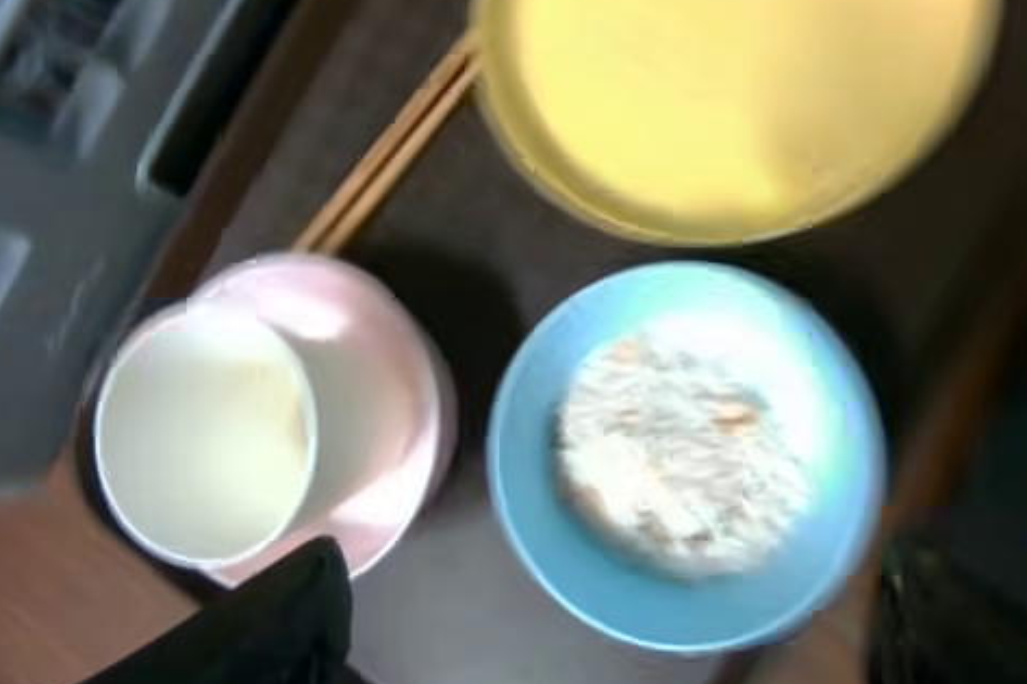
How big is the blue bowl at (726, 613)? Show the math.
Real size ≈ 13.3 cm
Edge pixels: (546, 317), (829, 600)
Apparent size = sqrt((829 - 546)^2 + (600 - 317)^2) = 400 px
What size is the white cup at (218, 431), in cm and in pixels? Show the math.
Real size ≈ 7.5 cm
Edge pixels: (117, 517), (319, 346)
Apparent size = sqrt((319 - 117)^2 + (517 - 346)^2) = 265 px
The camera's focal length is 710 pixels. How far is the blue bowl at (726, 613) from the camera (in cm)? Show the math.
Depth = focal length * real size / apparent size = 710 * 13.3 / 400 = 23.6 cm
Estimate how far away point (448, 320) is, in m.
0.288
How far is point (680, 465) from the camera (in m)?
0.259
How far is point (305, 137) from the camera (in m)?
0.308
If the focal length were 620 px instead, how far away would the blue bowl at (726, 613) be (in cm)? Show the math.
Depth = focal length * real size / apparent size = 620 * 13.3 / 400 = 20.6 cm
